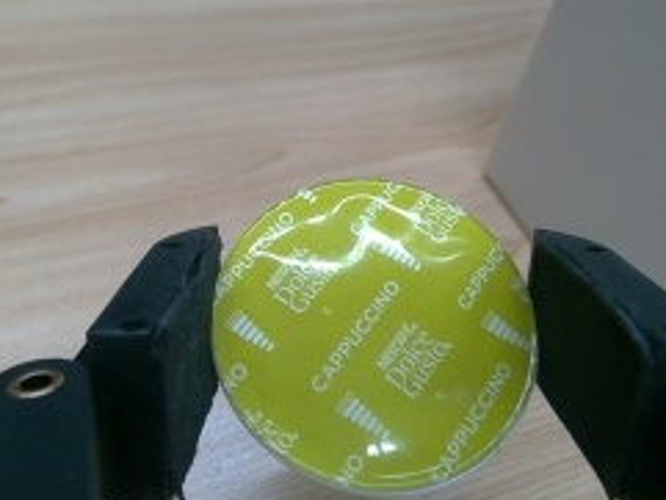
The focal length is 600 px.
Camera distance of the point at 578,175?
It's roughly 18.5 centimetres from the lens.
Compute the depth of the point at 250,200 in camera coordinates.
Around 21.0 centimetres.
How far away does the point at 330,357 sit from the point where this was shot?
It's 8.1 centimetres away.
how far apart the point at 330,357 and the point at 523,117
About 15.1 centimetres, straight-line.
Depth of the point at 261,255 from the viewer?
Roughly 8.6 centimetres.
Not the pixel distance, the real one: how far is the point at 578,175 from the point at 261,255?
Somewhere around 13.3 centimetres.
